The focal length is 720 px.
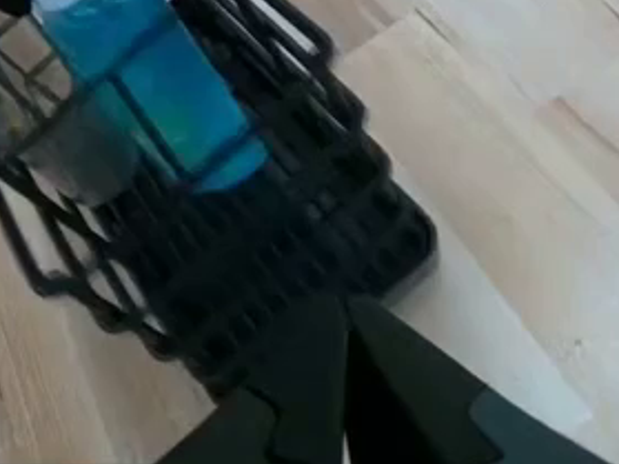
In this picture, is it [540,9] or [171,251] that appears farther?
[540,9]

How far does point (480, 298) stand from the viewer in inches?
8.62

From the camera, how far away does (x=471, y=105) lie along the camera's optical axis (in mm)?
244

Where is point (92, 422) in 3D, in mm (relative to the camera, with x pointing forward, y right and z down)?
(241, -73, 64)

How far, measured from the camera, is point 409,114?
25.0 cm

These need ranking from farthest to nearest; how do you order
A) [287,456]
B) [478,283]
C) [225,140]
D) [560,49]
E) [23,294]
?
[23,294]
[560,49]
[478,283]
[225,140]
[287,456]

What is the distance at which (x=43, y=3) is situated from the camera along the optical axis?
0.535 ft

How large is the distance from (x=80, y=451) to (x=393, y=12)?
0.627ft

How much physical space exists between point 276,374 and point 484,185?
168mm

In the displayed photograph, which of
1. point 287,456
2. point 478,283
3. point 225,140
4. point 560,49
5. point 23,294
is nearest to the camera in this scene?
point 287,456

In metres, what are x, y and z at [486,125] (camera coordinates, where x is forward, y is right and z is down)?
(0.240, 0.058, -0.035)

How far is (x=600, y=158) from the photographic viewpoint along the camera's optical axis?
8.83 inches

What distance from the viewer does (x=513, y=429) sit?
6.7 cm

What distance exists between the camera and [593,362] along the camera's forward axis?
0.666 ft

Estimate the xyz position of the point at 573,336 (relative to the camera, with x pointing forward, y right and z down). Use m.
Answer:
(0.207, 0.074, 0.029)

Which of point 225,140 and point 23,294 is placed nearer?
point 225,140

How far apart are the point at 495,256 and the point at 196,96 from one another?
0.102m

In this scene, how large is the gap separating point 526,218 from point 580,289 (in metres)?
0.027

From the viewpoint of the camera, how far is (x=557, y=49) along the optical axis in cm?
24.2

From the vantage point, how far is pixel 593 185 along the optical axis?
0.222 meters

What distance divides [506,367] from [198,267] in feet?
0.309

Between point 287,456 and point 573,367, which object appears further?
point 573,367

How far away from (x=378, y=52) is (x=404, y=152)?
0.044 metres
